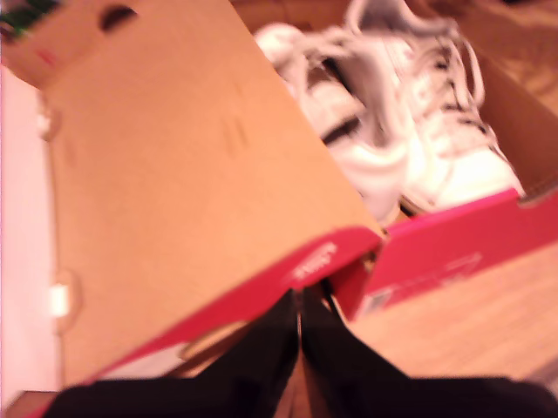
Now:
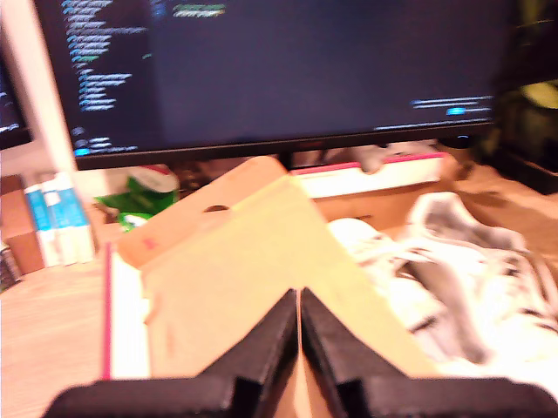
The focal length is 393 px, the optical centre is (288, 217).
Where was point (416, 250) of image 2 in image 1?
[338, 41]
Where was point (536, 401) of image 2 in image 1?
on the gripper
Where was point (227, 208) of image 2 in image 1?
[129, 9]
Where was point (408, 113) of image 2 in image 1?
out of view
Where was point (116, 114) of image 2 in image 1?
out of view
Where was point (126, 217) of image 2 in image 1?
[24, 34]
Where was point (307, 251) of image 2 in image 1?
[211, 46]
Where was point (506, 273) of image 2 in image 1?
[434, 65]
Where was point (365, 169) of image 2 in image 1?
out of view
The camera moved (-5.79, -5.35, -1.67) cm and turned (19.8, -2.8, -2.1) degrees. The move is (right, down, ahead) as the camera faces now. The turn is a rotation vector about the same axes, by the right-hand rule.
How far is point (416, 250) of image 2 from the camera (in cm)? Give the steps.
In image 1: (338, 41)
Lens distortion: small
Without the rotation = (338, 41) rotated by (-19.8, 2.8, 2.1) degrees = (356, 189)
Shift in y = 189 - 250 = -61 px
Pixels from centre = 189 - 217 = -28 px
Depth = (focal length * move down - pixels from centre * move ahead) / shift = (393 * (-5.35) - (-28) * (-1.67)) / (-61) = (-2102.55 - 46.76) / (-61) = -2149.31 / (-61) = 35.2 cm
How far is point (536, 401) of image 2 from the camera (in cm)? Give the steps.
In image 1: it moves with the camera, so can't triangulate
Depth: about 5.2 cm
